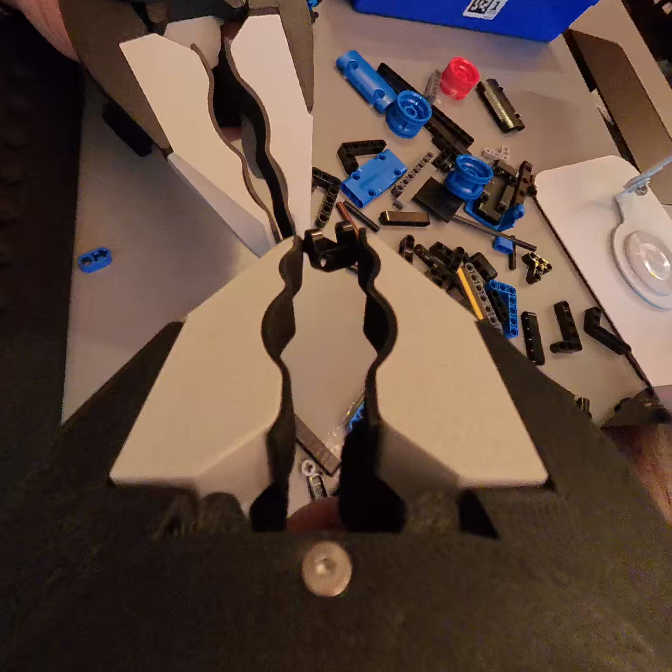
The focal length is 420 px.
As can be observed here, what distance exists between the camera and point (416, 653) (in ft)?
0.158

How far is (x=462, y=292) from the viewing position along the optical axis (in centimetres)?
29.3

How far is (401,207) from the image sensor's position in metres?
0.293

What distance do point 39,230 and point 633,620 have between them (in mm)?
238

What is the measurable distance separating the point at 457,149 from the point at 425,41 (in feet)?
0.449

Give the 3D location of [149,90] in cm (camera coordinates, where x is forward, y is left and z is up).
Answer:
(14.0, 6.8, 9.0)

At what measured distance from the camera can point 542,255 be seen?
33.8cm

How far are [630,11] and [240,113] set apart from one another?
8.032ft

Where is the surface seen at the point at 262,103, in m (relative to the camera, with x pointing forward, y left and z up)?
(0.156, 0.029, 0.094)

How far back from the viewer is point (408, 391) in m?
0.080

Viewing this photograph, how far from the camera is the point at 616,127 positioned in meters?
0.445

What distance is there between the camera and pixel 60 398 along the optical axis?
19.0cm

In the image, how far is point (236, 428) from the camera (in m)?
0.073

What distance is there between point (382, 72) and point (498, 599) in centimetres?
37.2

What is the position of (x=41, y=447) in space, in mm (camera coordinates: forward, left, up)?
(177, 120, -44)

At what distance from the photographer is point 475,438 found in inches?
2.85
